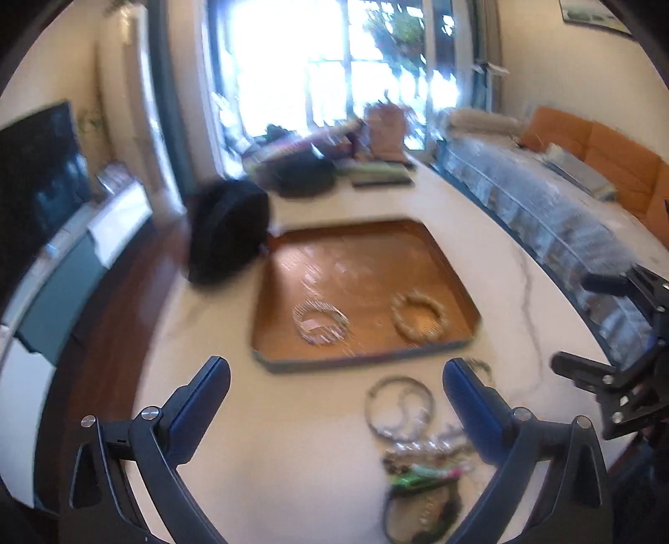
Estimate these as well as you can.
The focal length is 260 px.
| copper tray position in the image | (439, 255) |
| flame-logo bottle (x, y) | Can't see any flame-logo bottle |
